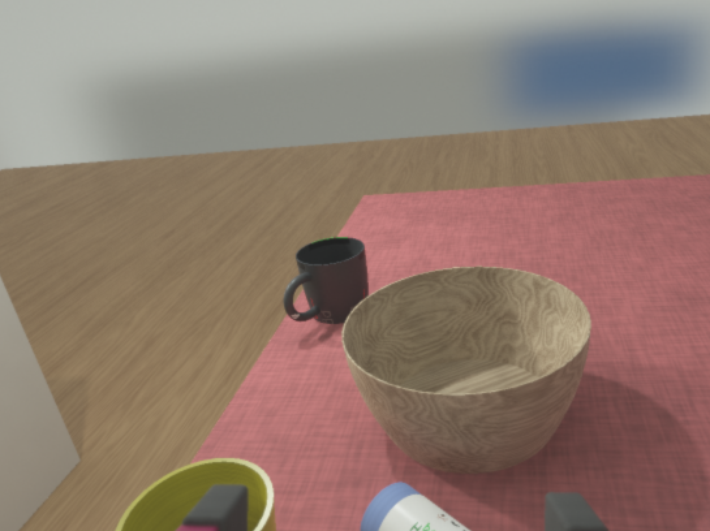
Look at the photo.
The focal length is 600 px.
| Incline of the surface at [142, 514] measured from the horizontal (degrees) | 82 |
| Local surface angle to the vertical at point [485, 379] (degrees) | 90 |
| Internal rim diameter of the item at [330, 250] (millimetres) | 73 |
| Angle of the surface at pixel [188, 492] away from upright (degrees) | 8 |
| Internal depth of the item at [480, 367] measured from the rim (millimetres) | 85 |
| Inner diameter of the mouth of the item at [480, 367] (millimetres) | 185 |
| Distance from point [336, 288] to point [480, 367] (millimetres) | 180 |
